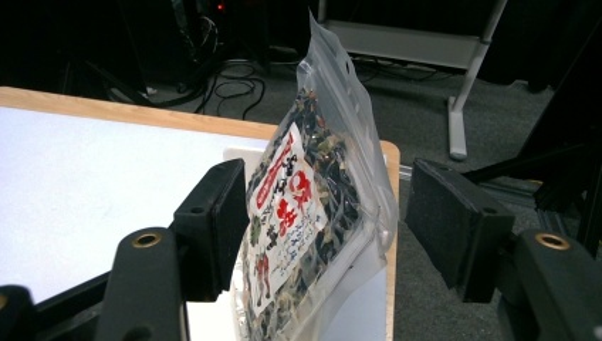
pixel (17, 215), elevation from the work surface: 0.000 metres
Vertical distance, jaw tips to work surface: 0.217 metres
